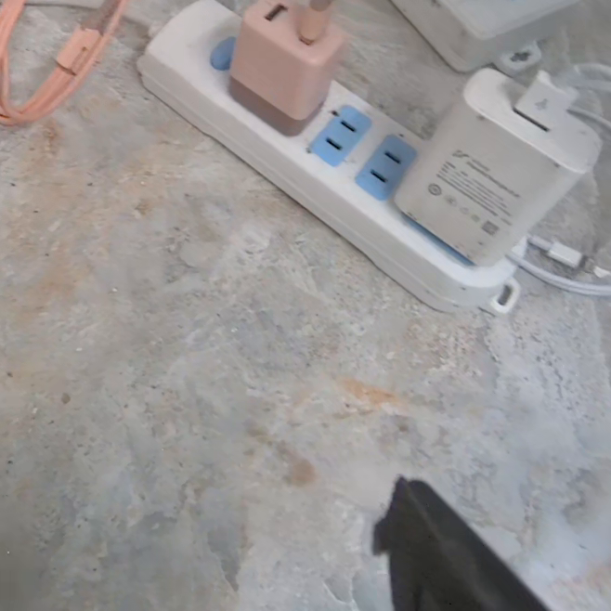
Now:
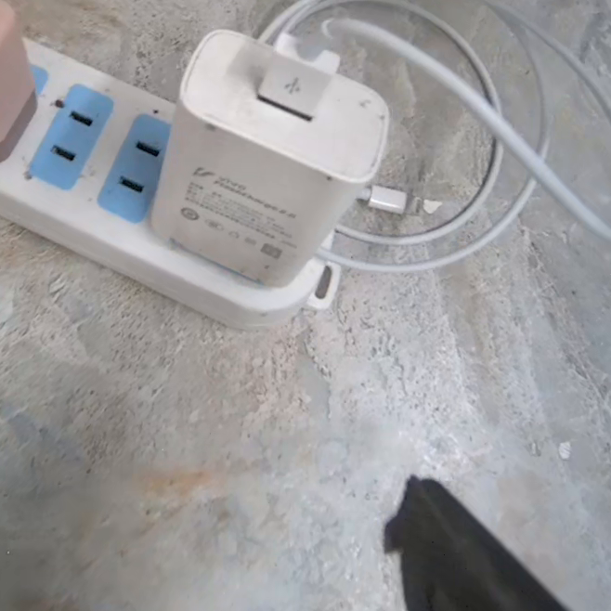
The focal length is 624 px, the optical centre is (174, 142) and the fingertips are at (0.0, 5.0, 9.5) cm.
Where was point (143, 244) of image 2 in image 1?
[383, 215]
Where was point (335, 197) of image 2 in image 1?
[555, 184]
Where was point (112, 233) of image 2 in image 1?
[361, 202]
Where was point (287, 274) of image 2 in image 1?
[494, 253]
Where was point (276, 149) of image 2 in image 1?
[523, 140]
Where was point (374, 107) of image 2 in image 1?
[591, 137]
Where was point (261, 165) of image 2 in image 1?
[507, 151]
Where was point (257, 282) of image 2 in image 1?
[466, 260]
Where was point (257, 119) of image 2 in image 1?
[512, 121]
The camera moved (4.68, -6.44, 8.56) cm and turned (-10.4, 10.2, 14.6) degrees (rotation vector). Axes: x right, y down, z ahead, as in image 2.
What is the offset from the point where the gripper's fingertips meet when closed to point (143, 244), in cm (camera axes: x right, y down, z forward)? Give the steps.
Match in image 1: (383, 215)
Lens distortion: small
With the camera's turn undone = (383, 215) rotated by (10.4, -10.2, -14.6) degrees = (263, 63)
Parallax in y = 63 - 244 = -181 px
Pixels from centre = 63 - 142 = -79 px
Depth = (focal length * move down - pixels from centre * move ahead) / parallax = (624 * (-6.44) - (-79) * 8.56) / (-181) = (-4018.56 - (-676.24)) / (-181) = -3342.32 / (-181) = 18.5 cm
Right of the camera: about -0.9 cm
Down from the camera: about 2.8 cm
From the fingertips = (right, down, depth) - fingertips = (-0.9, 2.8, 18.5) - (0.0, 5.0, 9.5) = (-0.9, -2.2, 9.0) cm
Between the fingers? no
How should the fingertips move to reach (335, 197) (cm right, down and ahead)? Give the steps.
Match in image 1: (555, 184)
Lens distortion: small
With the camera's turn undone = (555, 184) rotated by (10.4, -10.2, -14.6) degrees = (406, -5)
Parallax in y = -5 - 197 = -202 px
Pixels from centre = -5 - 142 = -147 px
Depth = (focal length * move down - pixels from centre * move ahead) / parallax = (624 * (-6.44) - (-147) * 8.56) / (-202) = (-4018.56 - (-1258.32)) / (-202) = -2760.24 / (-202) = 13.7 cm
Right of the camera = (x - centre x) * depth / focal length = (335 - 174) * 13.7 / 624 = 3.5 cm
Down from the camera = (y - centre y) * depth / focal length = (197 - 142) * 13.7 / 624 = 1.2 cm
From the fingertips = (right, down, depth) - fingertips = (3.5, 1.2, 13.7) - (0.0, 5.0, 9.5) = (3.5, -3.8, 4.2) cm
Between the fingers? no
